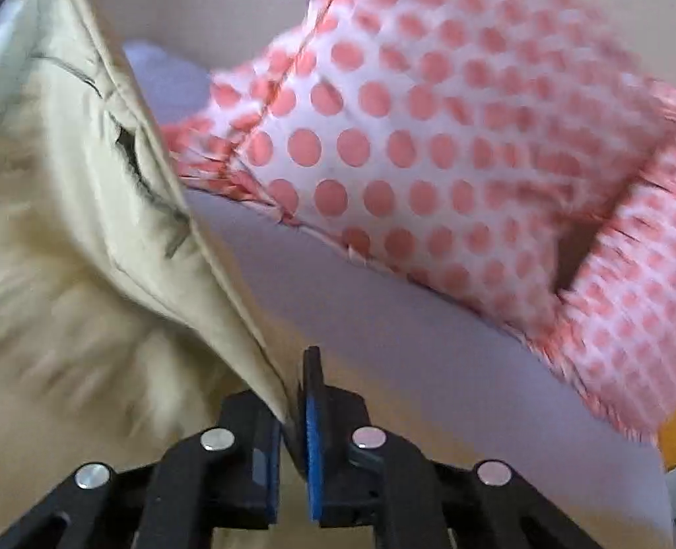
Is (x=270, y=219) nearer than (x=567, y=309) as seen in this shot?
Yes

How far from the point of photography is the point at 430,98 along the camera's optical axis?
1.021 feet

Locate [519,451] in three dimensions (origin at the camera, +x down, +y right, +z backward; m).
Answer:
(0.163, 0.172, -0.323)

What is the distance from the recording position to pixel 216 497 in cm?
6.2

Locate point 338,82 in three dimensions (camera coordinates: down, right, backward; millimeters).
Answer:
(-153, 4, -298)

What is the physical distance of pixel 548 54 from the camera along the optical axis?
32.1cm

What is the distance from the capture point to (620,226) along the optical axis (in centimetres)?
47.0

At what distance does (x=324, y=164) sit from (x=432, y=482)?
0.28 metres

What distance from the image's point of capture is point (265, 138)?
12.20 inches

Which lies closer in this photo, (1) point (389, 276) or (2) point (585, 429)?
(1) point (389, 276)

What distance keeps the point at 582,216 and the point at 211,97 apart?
18.36 inches

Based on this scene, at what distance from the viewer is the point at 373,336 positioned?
0.30 meters

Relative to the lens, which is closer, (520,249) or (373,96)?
(373,96)

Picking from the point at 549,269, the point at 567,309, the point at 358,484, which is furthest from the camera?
the point at 567,309

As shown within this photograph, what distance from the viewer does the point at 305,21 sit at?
334 mm

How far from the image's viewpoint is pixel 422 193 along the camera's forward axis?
32.9cm

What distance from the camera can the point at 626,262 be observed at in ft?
1.51

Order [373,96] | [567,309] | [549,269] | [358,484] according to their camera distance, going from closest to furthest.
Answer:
1. [358,484]
2. [373,96]
3. [549,269]
4. [567,309]

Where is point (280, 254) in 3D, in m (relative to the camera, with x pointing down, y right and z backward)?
(-0.015, -0.043, -0.301)

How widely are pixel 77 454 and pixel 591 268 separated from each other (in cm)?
60.9

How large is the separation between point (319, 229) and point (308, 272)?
4.5cm

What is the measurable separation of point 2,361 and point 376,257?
0.29 meters

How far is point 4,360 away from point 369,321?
250 mm
